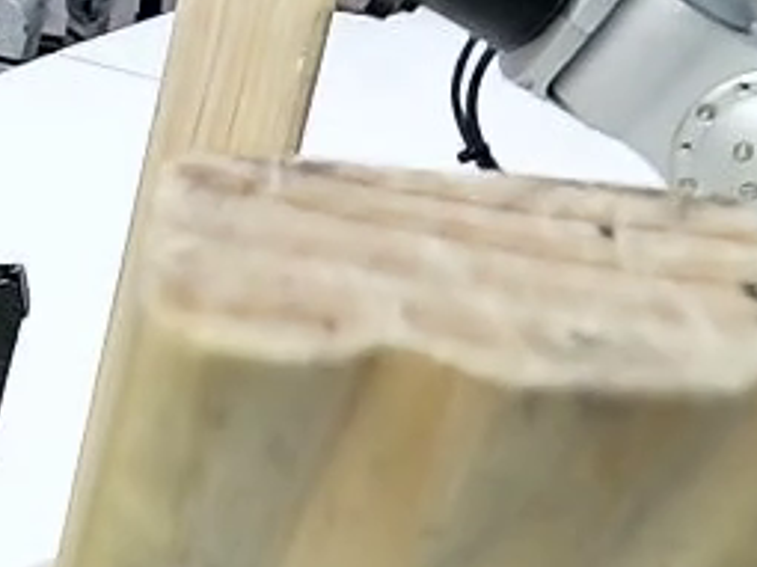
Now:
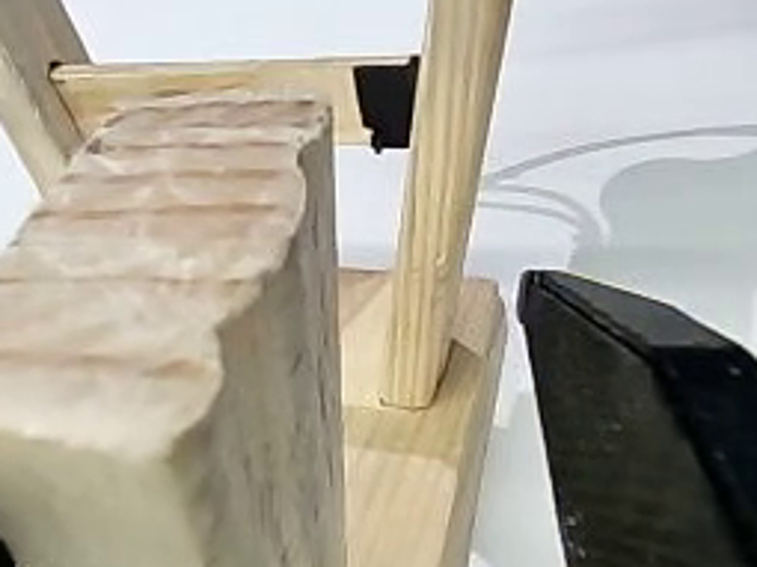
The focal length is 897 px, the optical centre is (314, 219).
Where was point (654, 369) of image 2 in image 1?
on the gripper
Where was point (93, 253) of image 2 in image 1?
moved
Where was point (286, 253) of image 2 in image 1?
moved
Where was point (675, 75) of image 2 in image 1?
out of view
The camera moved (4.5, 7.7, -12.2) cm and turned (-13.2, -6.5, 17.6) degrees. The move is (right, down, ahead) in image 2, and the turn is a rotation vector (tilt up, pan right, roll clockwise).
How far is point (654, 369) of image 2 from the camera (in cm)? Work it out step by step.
In image 1: it moves with the camera, so can't triangulate
Estimated depth ≈ 7.2 cm
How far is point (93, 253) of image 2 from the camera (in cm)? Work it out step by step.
In image 1: it moved, so can't triangulate
Estimated depth ≈ 7.8 cm
